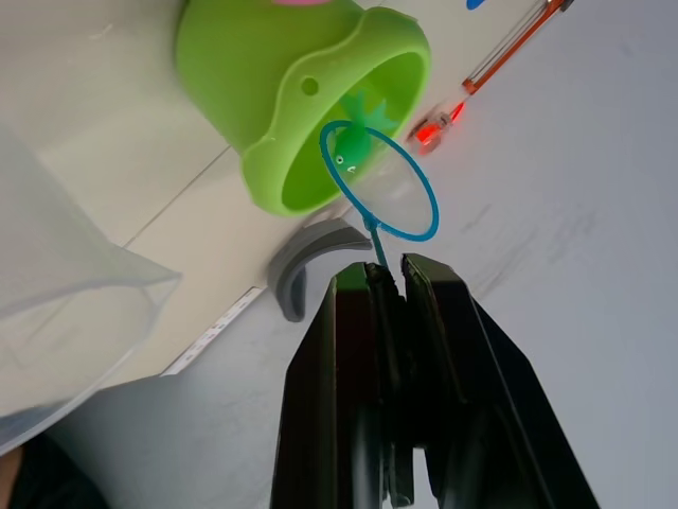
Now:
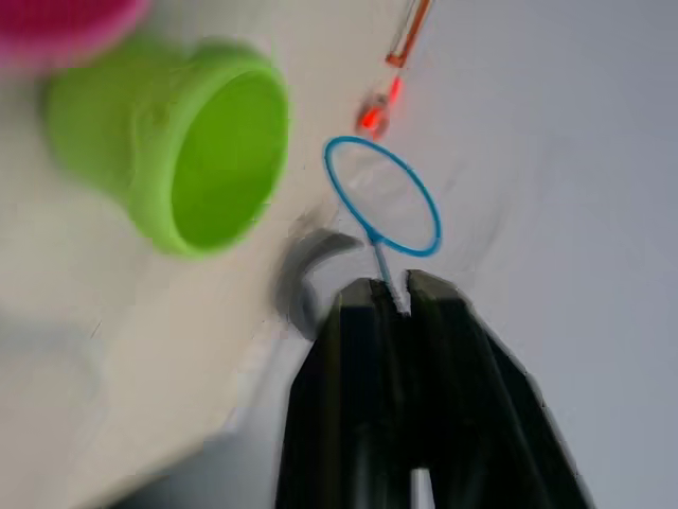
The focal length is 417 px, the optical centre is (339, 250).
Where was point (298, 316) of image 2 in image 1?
[283, 293]
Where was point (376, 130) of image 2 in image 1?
[426, 146]
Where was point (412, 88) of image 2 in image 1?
[472, 119]
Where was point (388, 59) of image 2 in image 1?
[464, 83]
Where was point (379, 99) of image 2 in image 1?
[441, 117]
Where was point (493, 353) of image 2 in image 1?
on the gripper
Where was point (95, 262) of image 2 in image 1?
[144, 185]
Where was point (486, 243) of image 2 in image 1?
[483, 291]
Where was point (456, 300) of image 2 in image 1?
on the gripper
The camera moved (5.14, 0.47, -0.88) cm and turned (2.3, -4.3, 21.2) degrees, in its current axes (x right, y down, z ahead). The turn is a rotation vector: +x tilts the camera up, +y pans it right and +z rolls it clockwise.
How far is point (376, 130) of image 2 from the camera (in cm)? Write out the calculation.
In image 1: (426, 146)
Lens distortion: small
With the camera's turn undone = (426, 146) rotated by (-2.3, 4.3, -21.2) degrees = (416, 132)
Parallax in x = 416 − 376 = 40 px
Pixels from centre = 416 − 339 = 77 px
Depth = (focal length × move right − pixels from centre × move ahead) ÷ parallax = (417 × 5.14 − 77 × (-0.88)) ÷ 40 = (2143.38 − (-67.76)) ÷ 40 = 2211.14 ÷ 40 = 55.3 cm
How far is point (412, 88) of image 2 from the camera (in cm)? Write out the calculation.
In image 1: (472, 119)
Lens distortion: small
With the camera's turn undone = (472, 119) rotated by (-2.3, 4.3, -21.2) degrees = (450, 89)
Parallax in x = 450 − 412 = 38 px
Pixels from centre = 450 − 339 = 111 px
Depth = (focal length × move right − pixels from centre × move ahead) ÷ parallax = (417 × 5.14 − 111 × (-0.88)) ÷ 38 = (2143.38 − (-97.68)) ÷ 38 = 2241.06 ÷ 38 = 59.0 cm
